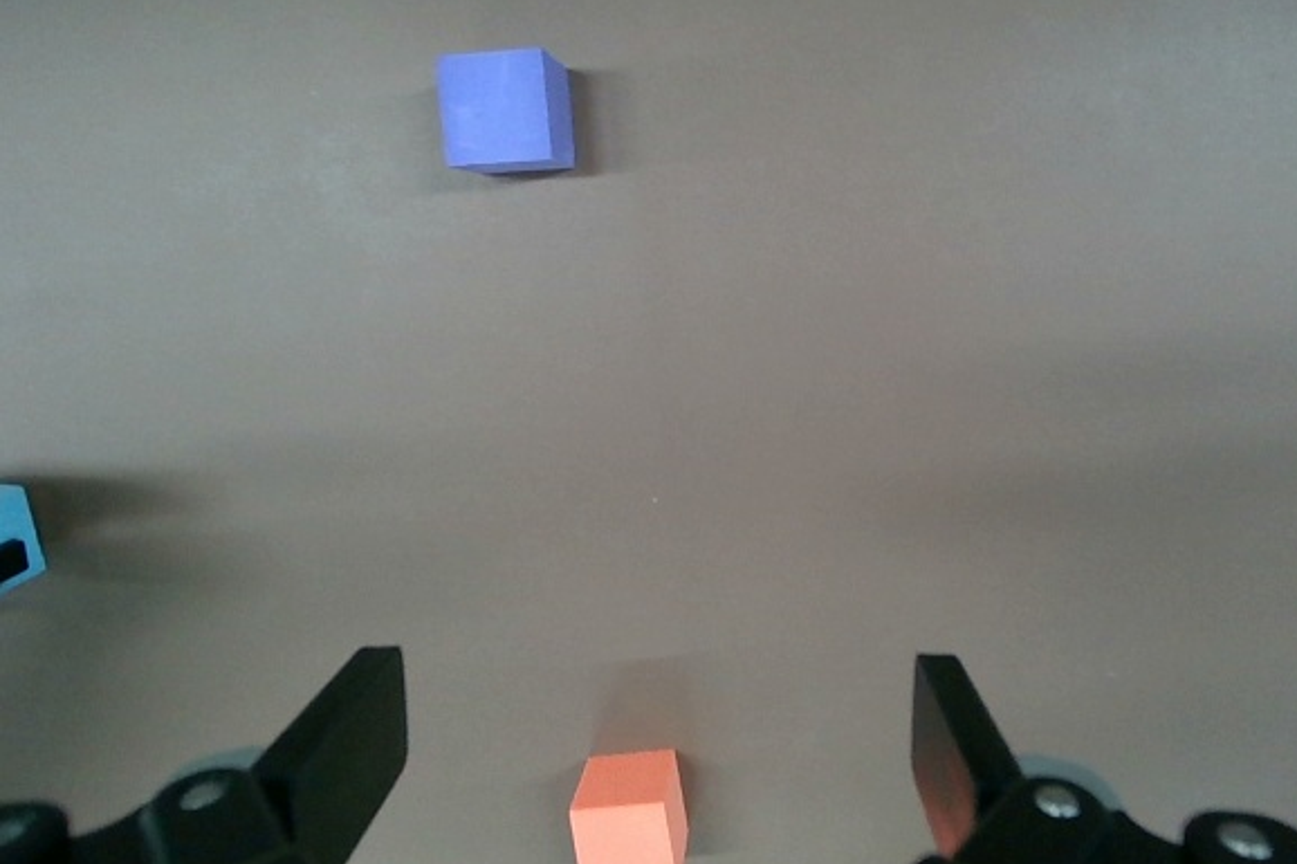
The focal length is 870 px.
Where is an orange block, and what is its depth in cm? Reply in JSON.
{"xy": [631, 824], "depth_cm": 53.4}
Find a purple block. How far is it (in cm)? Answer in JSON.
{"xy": [506, 111], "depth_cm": 47.0}
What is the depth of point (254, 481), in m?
0.571
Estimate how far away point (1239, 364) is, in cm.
53.3
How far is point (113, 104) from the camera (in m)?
0.539
